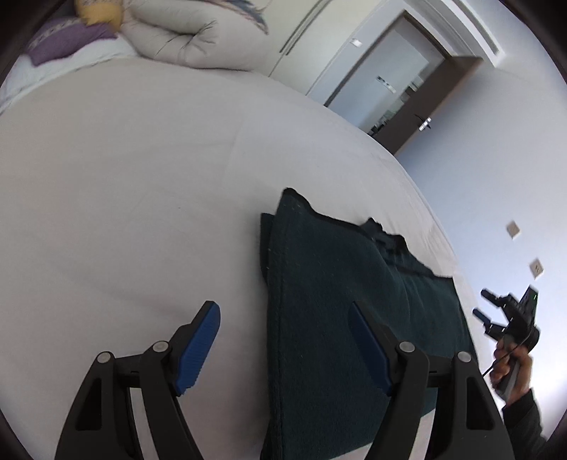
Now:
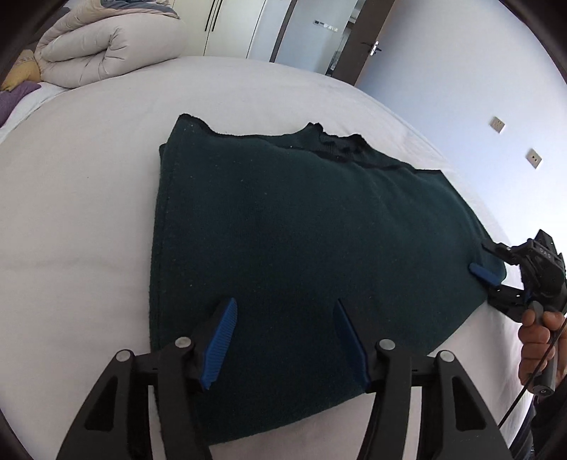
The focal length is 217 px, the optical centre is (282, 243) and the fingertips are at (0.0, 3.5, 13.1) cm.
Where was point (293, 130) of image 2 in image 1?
[359, 221]
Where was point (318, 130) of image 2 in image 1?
[377, 227]
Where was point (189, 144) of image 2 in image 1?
[296, 227]
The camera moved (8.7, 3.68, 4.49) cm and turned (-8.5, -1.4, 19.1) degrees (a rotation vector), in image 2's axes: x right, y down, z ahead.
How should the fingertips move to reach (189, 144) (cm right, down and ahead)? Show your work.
Same point in image 1: (296, 227)
Lens distortion: too large to triangulate
Depth ≈ 16.6 cm
Right of the camera ≈ -8.3 cm
Down from the camera ≈ -8.8 cm
From the fingertips = (right, down, depth) - fingertips = (-8.3, -8.8, 16.6) - (0.0, 3.5, 13.1) = (-8.3, -12.3, 3.5) cm
Would the fingertips close on that exact spot? no
